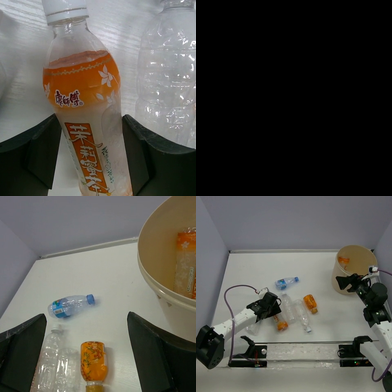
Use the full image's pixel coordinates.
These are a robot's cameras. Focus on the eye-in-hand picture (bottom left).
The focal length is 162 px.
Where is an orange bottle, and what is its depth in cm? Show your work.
Position in the image: (93, 361)
Edges: (81, 366), (107, 366)
Size in the image = 107 − 81 = 26 px
True size ≈ 6.1 cm
Distance from the camera = focal length × true size ÷ size in the image = 162 × 6.1 ÷ 26 = 38.0 cm
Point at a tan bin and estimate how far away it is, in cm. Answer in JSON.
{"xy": [152, 284], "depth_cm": 19.2}
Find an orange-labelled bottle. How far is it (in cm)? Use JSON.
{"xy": [195, 265], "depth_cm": 26.1}
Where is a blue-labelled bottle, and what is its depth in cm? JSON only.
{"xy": [67, 306], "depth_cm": 53.1}
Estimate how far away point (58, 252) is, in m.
0.90
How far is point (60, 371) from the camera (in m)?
0.43
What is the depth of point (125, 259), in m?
0.59
